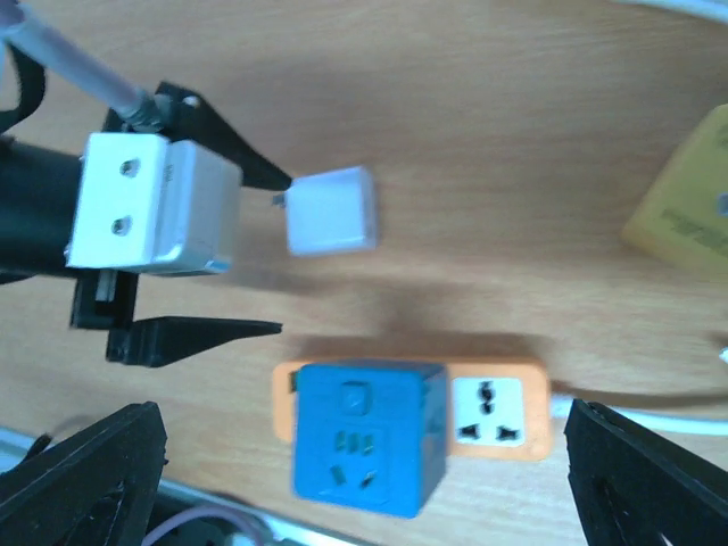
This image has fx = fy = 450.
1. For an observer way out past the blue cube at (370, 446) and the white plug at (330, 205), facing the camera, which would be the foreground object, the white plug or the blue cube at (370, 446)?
the white plug
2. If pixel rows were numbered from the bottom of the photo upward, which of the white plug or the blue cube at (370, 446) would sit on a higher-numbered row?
the white plug
